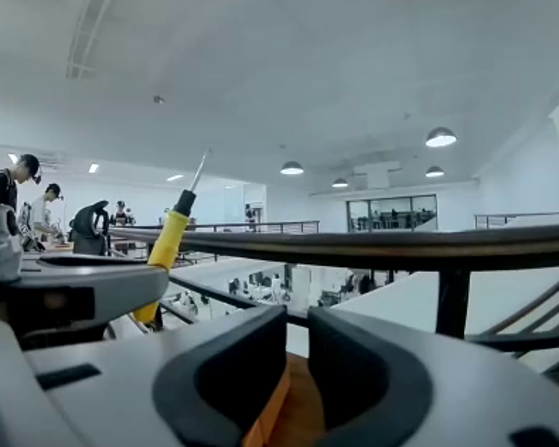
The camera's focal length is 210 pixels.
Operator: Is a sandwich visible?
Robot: no
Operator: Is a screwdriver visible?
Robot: yes
